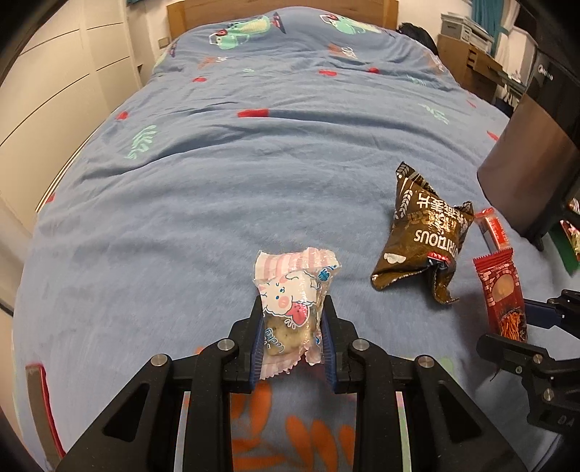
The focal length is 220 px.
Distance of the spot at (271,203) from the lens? The depth of the spot at (271,203) is 6.9 inches.
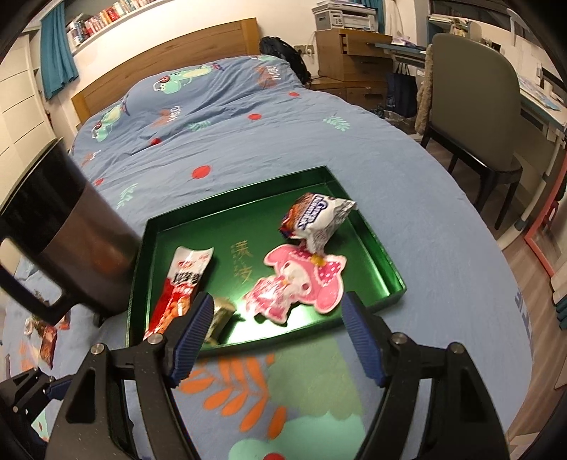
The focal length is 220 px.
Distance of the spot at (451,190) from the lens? The depth of the spot at (451,190) is 11.2 inches.
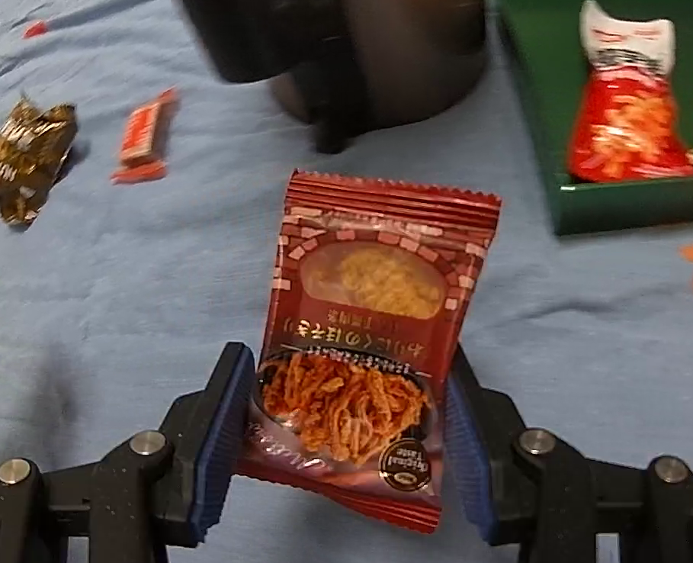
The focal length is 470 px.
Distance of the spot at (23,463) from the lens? The depth of the spot at (23,463) is 2.6 inches.
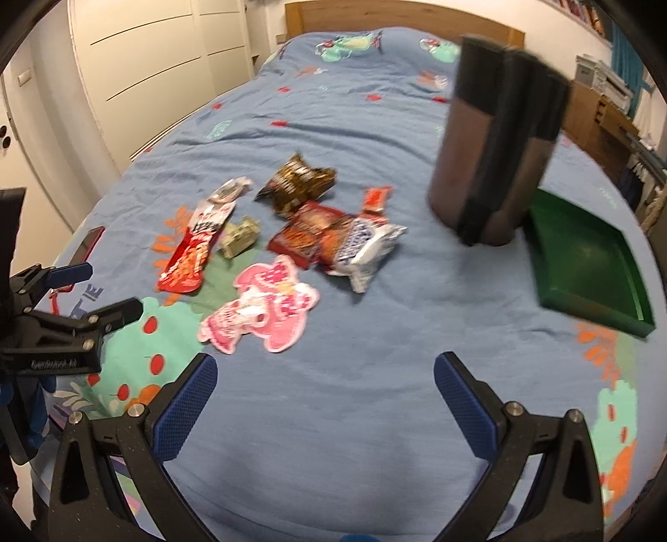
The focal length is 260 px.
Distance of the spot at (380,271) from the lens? The depth of the spot at (380,271) is 10.0 inches.
